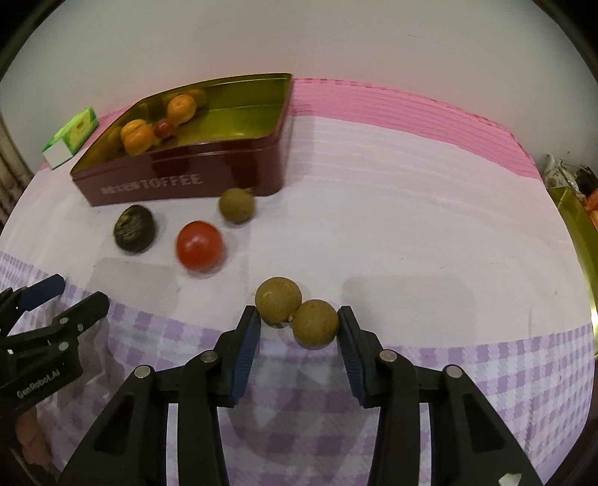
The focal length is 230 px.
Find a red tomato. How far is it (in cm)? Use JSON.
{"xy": [200, 245], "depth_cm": 12.5}
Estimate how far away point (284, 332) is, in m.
0.122
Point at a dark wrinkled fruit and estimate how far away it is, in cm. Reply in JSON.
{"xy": [135, 225], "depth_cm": 13.8}
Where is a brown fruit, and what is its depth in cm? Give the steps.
Location: (316, 319)
Edges: (306, 348), (324, 301)
Size in the image = √((324 - 306)² + (348 - 301)²) = 50 px
Real size ≈ 2.5 cm
Depth = focal length · real size / size in the image = 230 · 2.5 / 50 = 11.5 cm
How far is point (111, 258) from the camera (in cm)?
14.7
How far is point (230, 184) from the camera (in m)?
0.165
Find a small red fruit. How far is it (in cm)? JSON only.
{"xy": [163, 130], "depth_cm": 21.8}
